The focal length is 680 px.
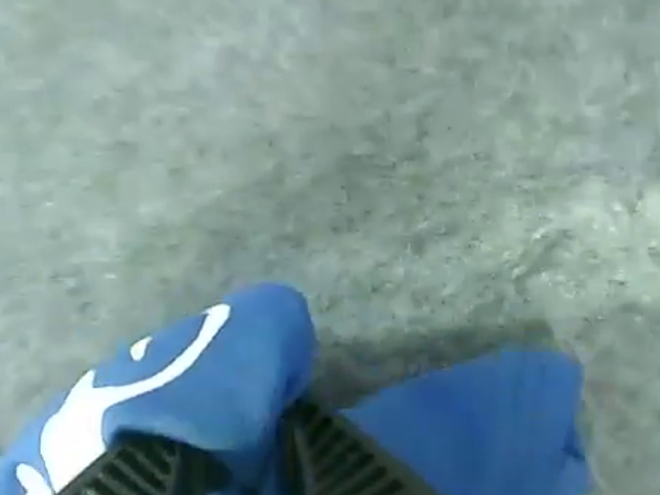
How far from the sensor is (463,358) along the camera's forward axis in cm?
24.7

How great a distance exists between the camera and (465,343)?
24.8 cm

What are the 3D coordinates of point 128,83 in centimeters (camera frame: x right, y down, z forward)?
(-8.6, -7.0, 28.9)

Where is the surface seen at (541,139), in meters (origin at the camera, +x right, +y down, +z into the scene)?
(0.079, -0.040, 0.265)

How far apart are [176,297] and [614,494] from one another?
0.561 ft

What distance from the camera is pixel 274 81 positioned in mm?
282

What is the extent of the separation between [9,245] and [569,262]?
0.220 m

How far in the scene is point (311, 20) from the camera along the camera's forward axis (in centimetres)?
28.8

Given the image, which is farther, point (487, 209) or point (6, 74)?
point (6, 74)

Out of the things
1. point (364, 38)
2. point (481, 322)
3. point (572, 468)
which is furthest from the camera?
point (364, 38)

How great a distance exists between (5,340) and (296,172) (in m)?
0.136

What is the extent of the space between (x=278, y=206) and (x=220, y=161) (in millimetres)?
32

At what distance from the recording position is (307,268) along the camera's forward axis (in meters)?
0.261

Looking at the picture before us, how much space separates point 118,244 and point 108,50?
87 mm

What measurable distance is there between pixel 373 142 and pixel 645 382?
5.13 inches

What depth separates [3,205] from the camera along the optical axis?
0.280 m

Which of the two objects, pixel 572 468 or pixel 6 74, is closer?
pixel 572 468

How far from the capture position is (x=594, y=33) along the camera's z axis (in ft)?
0.897

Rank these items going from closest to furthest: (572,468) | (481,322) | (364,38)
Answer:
(572,468) → (481,322) → (364,38)

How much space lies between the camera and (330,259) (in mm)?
261

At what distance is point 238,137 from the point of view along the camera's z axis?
0.277 metres

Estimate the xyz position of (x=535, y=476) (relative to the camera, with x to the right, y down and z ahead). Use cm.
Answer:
(6.1, 6.8, 20.3)
